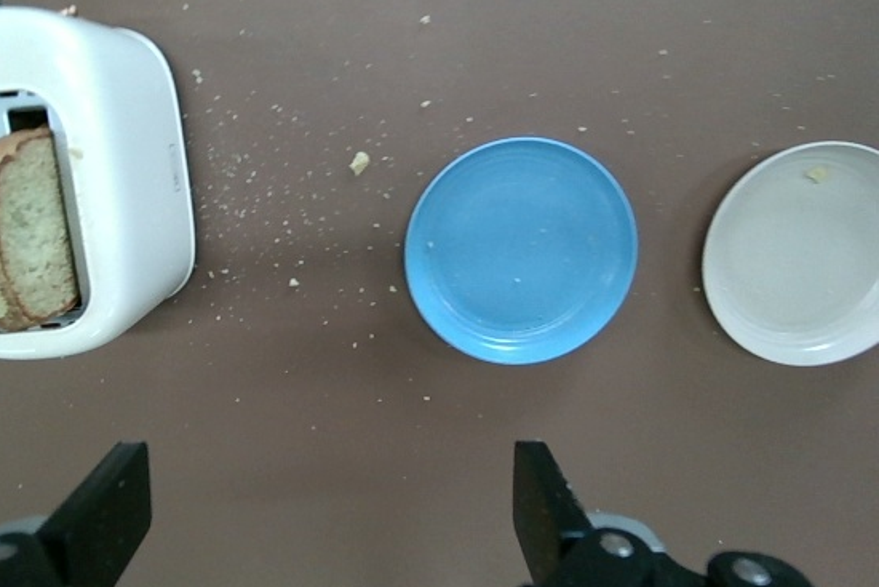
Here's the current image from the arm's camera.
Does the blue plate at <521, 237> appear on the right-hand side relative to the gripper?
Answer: yes
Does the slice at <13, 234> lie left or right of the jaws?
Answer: left
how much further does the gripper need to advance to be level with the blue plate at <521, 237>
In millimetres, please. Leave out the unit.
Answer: 380
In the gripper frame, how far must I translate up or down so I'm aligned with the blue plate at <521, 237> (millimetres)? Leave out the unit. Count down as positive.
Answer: -15
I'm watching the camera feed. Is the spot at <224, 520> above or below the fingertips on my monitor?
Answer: below
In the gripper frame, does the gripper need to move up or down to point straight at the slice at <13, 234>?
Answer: up
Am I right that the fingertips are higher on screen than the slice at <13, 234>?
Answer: no
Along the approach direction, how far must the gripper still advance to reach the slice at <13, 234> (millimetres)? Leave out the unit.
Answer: 174
